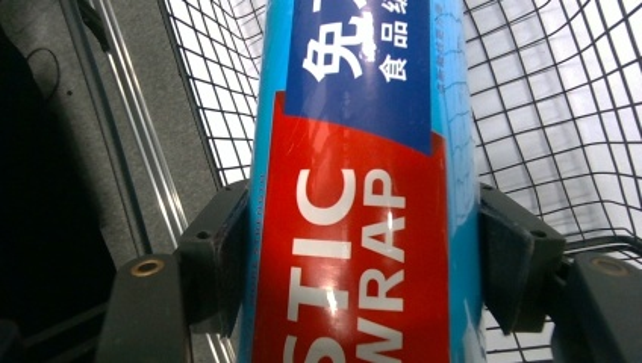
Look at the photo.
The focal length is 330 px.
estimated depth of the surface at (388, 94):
2.5 in
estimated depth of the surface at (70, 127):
47.0 in
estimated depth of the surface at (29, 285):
35.1 in
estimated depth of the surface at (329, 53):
2.6 in
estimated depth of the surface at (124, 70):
43.3 in
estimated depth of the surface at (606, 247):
5.9 in
